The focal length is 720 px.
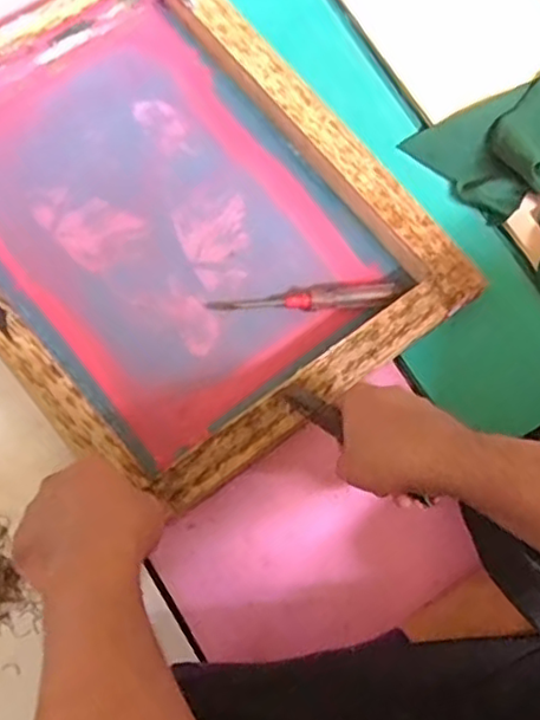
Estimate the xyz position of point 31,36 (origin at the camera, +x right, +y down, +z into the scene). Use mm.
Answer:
(-219, -295, 694)

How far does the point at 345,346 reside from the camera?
619 millimetres

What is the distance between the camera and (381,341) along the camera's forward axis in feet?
2.03

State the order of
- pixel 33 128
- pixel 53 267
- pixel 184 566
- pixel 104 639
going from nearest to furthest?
pixel 104 639
pixel 184 566
pixel 53 267
pixel 33 128

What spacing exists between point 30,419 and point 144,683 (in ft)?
1.01

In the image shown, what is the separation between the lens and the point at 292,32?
76.4 centimetres

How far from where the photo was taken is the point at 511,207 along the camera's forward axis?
684 millimetres

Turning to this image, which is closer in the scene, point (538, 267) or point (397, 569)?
point (397, 569)

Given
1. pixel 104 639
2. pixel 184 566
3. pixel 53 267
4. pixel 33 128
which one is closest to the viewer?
pixel 104 639

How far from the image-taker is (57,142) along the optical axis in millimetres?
721

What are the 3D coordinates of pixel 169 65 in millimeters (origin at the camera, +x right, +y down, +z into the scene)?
(-98, -285, 736)

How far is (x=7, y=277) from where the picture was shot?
2.113 feet

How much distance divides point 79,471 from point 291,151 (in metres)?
0.38

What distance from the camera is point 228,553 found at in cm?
59.0

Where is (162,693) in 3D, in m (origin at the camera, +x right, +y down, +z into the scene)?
(-0.054, 0.169, 0.352)

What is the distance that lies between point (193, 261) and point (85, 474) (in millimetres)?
254

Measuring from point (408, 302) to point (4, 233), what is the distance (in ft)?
1.19

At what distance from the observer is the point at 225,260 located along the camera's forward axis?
674 millimetres

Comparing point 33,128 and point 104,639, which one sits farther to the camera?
point 33,128

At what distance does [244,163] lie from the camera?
0.71m

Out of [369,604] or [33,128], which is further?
[33,128]

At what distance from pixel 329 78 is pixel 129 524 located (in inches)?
20.04

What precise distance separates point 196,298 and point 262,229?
3.78 inches
